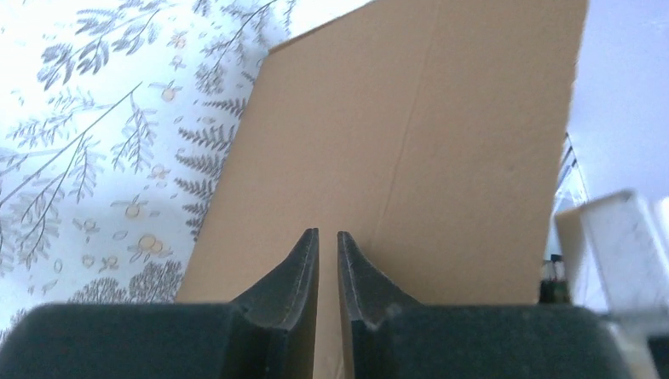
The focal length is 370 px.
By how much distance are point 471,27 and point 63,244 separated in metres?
0.266

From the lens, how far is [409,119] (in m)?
0.160

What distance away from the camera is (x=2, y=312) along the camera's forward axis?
0.216 meters

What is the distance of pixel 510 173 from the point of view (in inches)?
4.78

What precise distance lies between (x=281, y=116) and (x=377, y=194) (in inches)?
4.59

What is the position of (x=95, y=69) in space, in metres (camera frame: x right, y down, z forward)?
(-0.160, -0.080, 0.243)

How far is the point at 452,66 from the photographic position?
15.3 cm

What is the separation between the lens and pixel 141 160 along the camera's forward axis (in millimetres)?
260

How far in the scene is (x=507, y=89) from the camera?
0.132m

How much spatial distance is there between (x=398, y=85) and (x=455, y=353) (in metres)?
0.155

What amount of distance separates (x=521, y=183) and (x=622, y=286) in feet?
0.127

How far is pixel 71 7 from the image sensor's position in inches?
9.26

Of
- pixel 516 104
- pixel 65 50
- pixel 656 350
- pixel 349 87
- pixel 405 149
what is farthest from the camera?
pixel 65 50

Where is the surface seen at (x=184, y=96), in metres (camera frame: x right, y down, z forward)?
(-0.114, -0.071, 0.277)

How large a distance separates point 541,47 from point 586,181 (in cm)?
71.9

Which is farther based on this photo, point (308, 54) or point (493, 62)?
point (308, 54)

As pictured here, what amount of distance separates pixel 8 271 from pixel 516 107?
0.937 feet

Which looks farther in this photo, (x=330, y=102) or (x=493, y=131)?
(x=330, y=102)

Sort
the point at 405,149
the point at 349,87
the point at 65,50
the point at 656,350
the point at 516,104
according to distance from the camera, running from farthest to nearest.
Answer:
1. the point at 65,50
2. the point at 349,87
3. the point at 405,149
4. the point at 516,104
5. the point at 656,350

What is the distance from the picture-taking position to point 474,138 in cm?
13.5

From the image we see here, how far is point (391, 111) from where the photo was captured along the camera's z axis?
169mm

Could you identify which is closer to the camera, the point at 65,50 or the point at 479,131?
the point at 479,131

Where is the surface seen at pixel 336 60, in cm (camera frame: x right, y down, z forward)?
(0.1, -7.8, 22.1)
